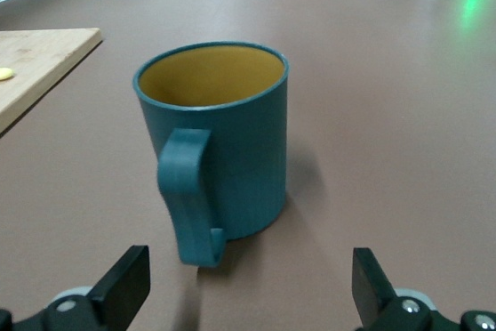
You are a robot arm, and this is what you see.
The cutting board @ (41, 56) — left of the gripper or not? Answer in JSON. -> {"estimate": true}
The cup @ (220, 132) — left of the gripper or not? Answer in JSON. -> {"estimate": true}
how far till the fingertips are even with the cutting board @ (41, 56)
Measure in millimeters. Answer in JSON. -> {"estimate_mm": 252}
